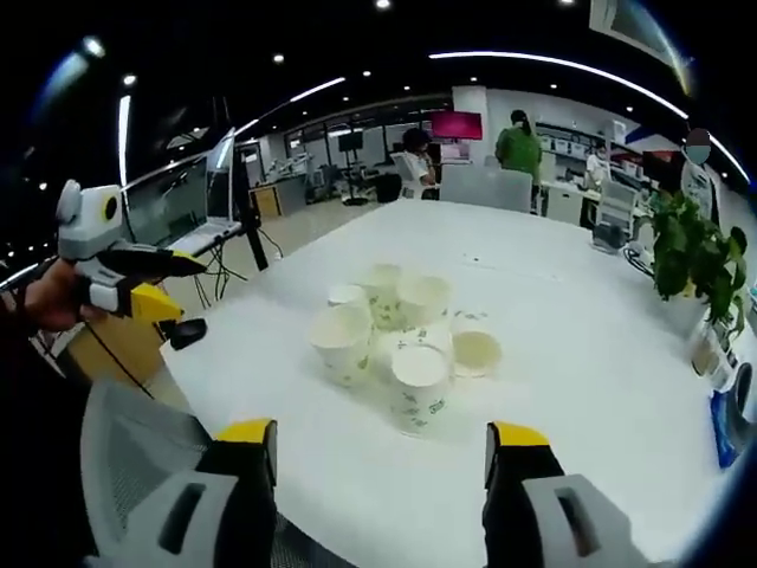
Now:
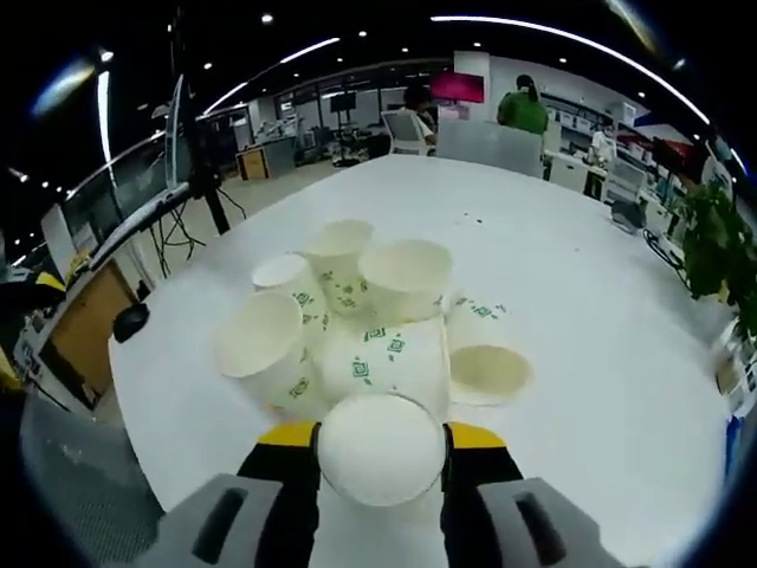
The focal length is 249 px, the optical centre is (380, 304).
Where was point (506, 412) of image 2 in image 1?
[493, 380]
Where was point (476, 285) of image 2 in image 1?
[471, 306]
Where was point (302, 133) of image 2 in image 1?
[312, 171]
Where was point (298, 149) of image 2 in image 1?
[308, 187]
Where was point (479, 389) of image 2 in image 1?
[472, 362]
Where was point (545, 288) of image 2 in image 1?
[523, 305]
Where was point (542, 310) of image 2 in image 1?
[519, 320]
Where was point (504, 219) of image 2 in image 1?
[496, 256]
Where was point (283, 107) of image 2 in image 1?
[292, 144]
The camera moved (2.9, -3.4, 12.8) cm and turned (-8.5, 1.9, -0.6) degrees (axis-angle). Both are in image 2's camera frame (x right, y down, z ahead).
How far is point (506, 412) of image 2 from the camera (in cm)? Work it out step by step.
Same point in image 1: (493, 380)
Lens distortion: too large to triangulate
Estimated depth ~ 17.3 cm
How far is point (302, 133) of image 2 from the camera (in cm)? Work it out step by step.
Same point in image 1: (312, 171)
Lens distortion: too large to triangulate
Estimated depth ~ 403.6 cm
